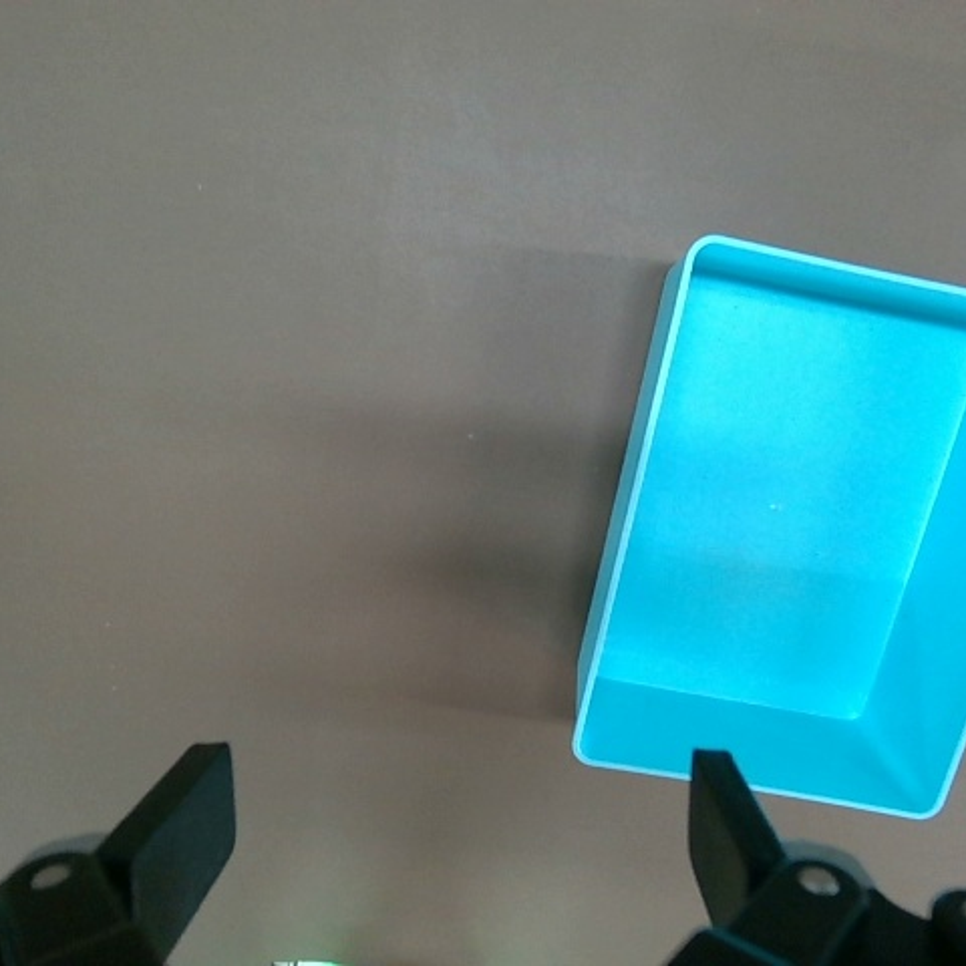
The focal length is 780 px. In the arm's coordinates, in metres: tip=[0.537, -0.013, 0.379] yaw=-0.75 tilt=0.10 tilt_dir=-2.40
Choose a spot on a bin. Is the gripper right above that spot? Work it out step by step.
Bin: at (818, 506)
Spot straight below the gripper: (502, 455)
Offset right in the picture: about 0.219 m
Offset up in the picture: about -0.037 m
Picture right, in the arm's axes = (cos(yaw), sin(yaw)) = (cos(-0.75), sin(-0.75)) = (0.732, -0.682)
Picture up, in the arm's axes = (-sin(yaw), cos(yaw)) = (0.682, 0.732)
Move = offset right * picture right + offset up * picture up = 0.219 * (0.732, -0.682) + (-0.037) * (0.682, 0.732) = (0.135, -0.176) m
Goal = tip + move = (0.537, -0.013) + (0.135, -0.176) = (0.672, -0.189) m
Distance to move = sqrt(0.135^2 + (-0.176)^2) = 0.222 m
Lined up (within 0.02 m)? 0.222 >= 0.02, so no
